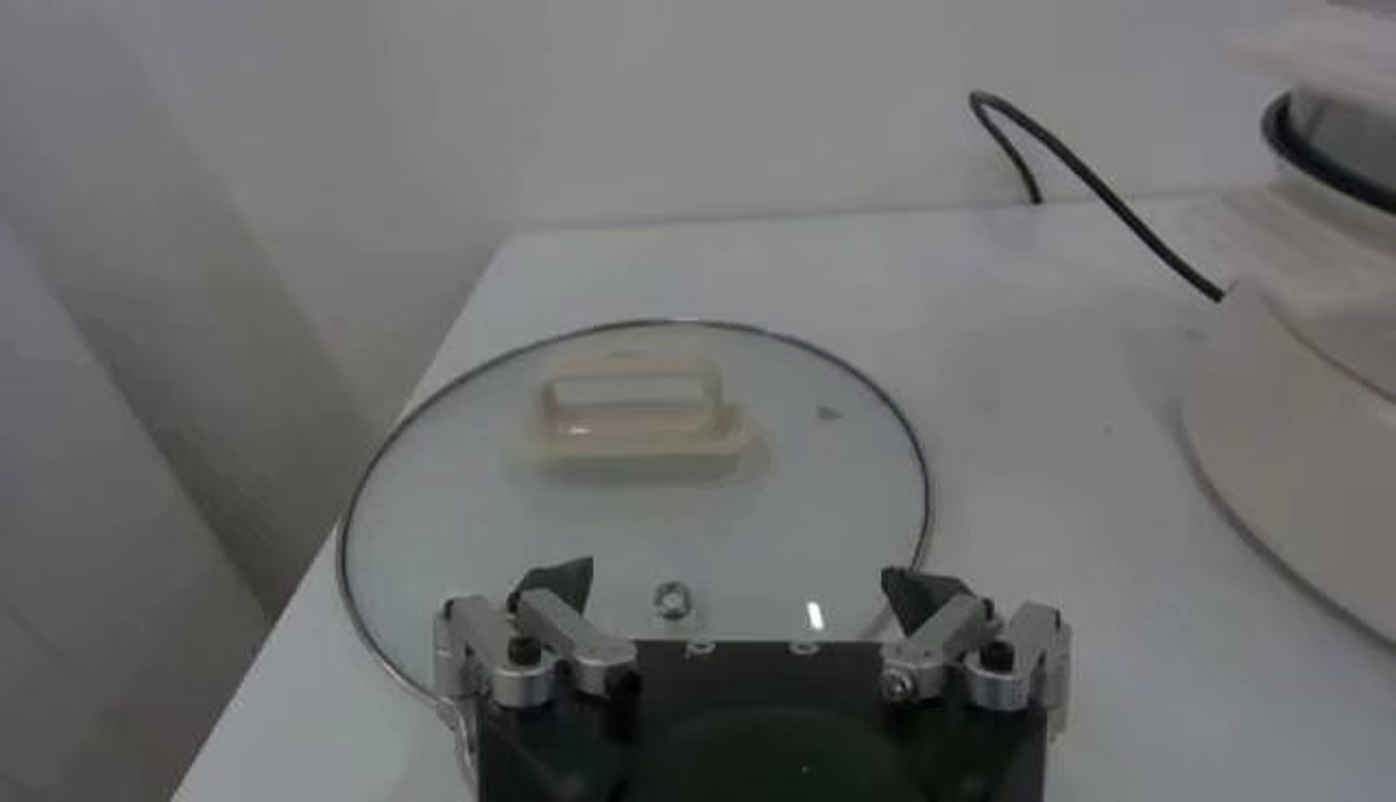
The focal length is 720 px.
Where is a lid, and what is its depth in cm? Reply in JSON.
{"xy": [768, 528], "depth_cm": 31.8}
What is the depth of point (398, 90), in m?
0.56
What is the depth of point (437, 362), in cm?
46.3
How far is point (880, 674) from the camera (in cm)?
15.3
